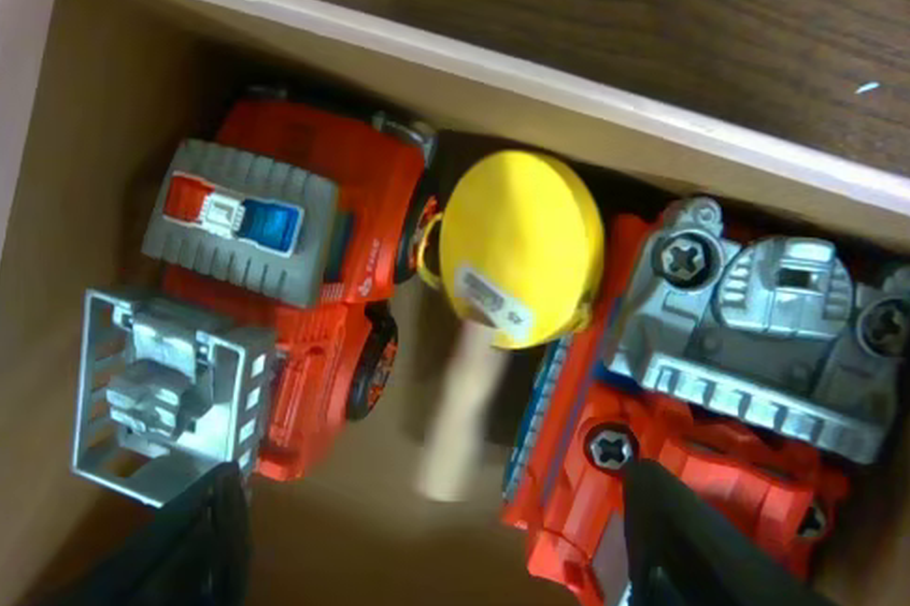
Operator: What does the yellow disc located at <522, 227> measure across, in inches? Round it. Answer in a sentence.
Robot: To fit around the yellow disc located at <522, 227>, the fingers should spread 2in.
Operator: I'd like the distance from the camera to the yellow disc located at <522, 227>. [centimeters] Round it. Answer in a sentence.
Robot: From where the picture was taken, the yellow disc located at <522, 227> is about 16cm away.
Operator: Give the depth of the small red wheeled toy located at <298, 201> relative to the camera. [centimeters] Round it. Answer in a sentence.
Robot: Along the camera's viewing axis, the small red wheeled toy located at <298, 201> is 13cm out.
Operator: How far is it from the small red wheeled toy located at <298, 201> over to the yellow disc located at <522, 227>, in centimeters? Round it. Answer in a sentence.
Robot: Between the small red wheeled toy located at <298, 201> and the yellow disc located at <522, 227>, the distance is 6cm.
